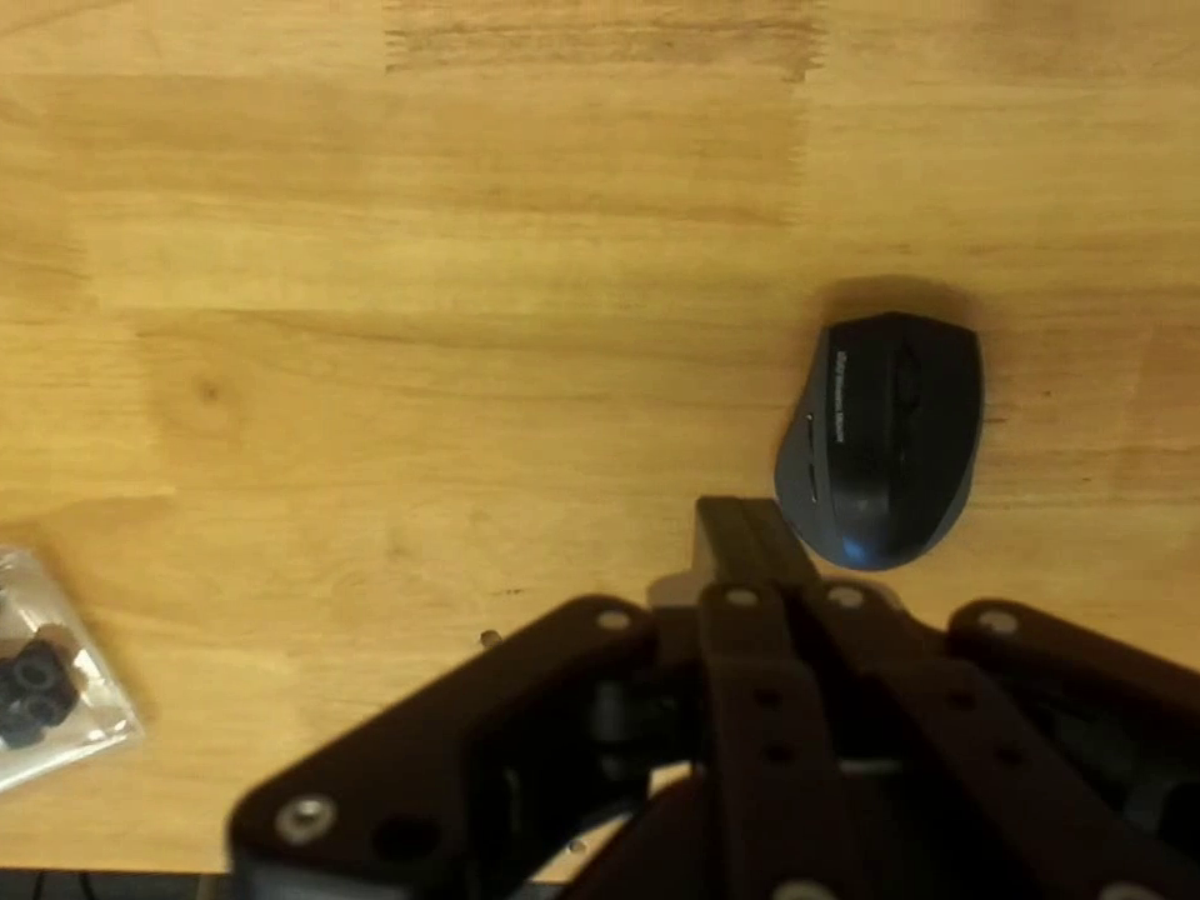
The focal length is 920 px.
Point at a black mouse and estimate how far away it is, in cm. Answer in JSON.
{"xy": [894, 431], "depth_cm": 30.2}
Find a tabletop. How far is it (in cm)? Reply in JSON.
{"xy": [451, 411], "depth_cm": 34.0}
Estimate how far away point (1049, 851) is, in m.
0.074
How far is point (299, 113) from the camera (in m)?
0.293
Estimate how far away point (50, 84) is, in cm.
29.2
